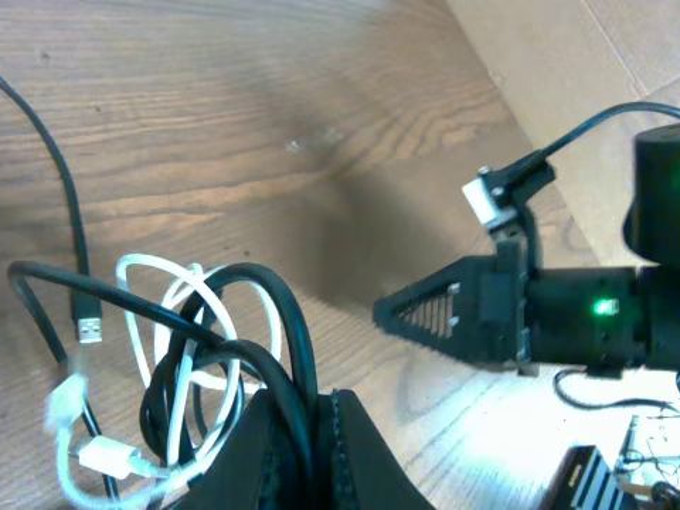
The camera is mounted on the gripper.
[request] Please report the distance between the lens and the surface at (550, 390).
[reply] 55.0cm from the camera.
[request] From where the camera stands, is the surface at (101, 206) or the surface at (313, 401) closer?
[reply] I'd say the surface at (313, 401).
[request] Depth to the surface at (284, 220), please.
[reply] Estimated at 39.1cm.
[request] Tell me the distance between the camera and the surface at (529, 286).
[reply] Around 25.2cm.
